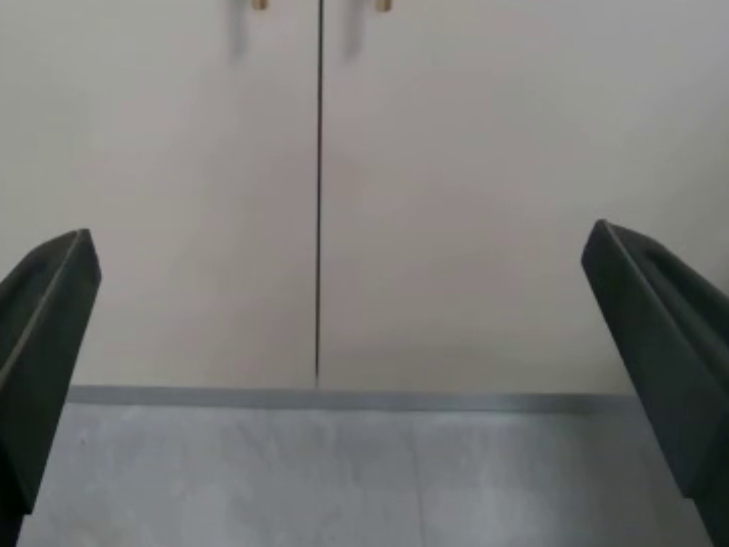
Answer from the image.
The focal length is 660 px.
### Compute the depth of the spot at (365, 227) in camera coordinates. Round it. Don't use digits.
Fifty-nine centimetres.

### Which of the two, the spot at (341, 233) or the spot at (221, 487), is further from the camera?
The spot at (221, 487).

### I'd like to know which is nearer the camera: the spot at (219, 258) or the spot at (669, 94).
The spot at (669, 94).

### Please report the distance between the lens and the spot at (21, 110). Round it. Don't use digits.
Forty-eight centimetres.

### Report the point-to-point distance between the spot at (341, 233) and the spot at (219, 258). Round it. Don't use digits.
Twelve centimetres.

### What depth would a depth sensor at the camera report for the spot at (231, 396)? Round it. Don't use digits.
Eighty-seven centimetres.

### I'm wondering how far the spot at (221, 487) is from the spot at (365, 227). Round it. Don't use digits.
Forty-one centimetres.

